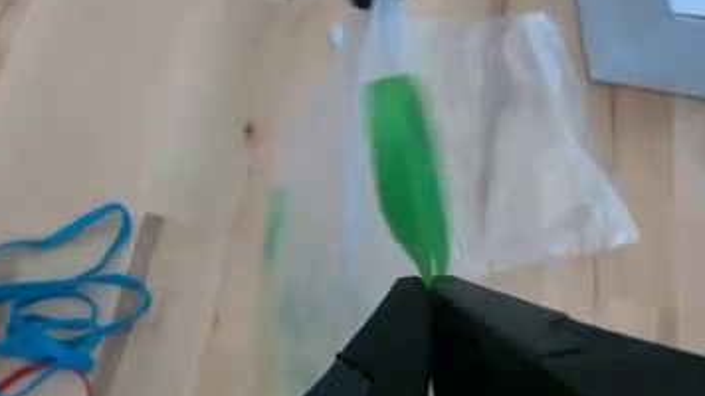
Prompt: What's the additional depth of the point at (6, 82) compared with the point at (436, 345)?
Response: ~234 mm

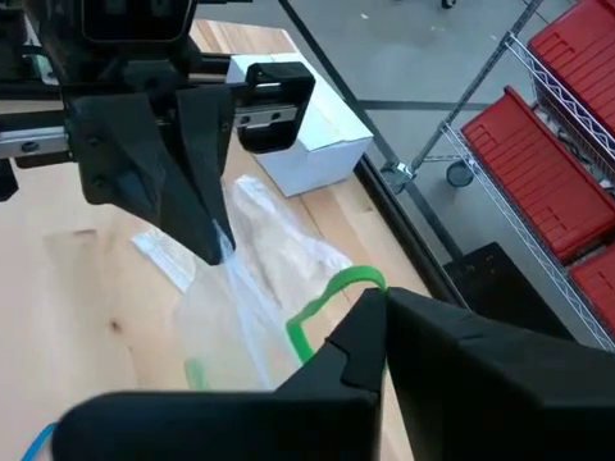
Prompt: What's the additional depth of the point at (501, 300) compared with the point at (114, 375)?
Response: ~405 mm

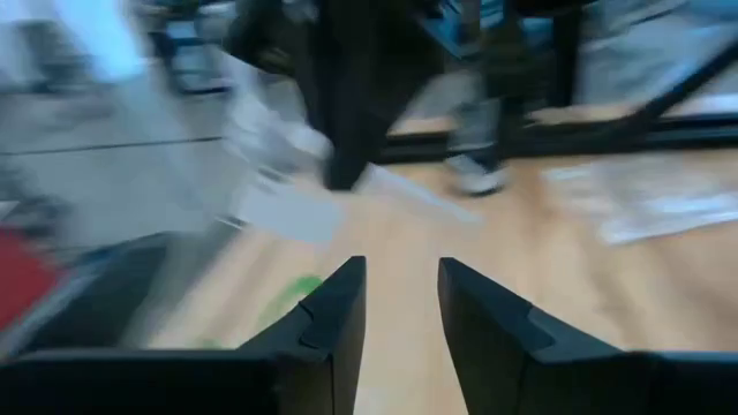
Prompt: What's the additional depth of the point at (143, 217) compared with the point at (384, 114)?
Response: ~1960 mm

